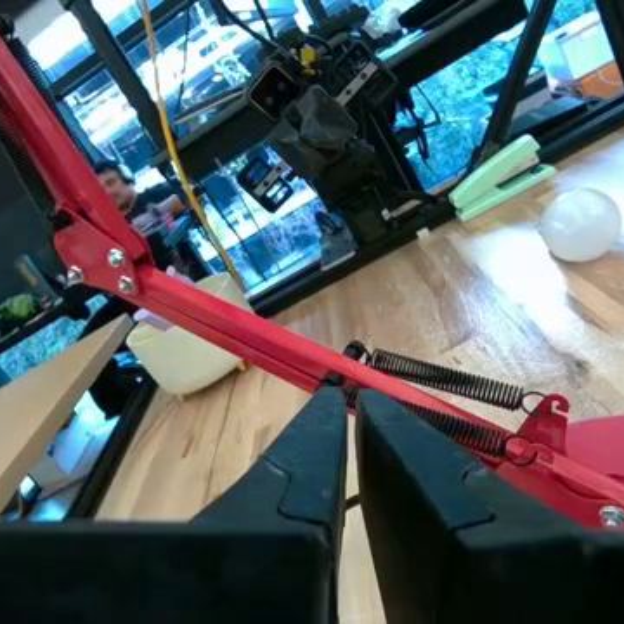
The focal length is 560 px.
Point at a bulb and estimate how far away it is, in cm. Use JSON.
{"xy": [579, 222], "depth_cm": 44.9}
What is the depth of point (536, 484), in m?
0.20
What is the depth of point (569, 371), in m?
0.37
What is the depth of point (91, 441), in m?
0.76
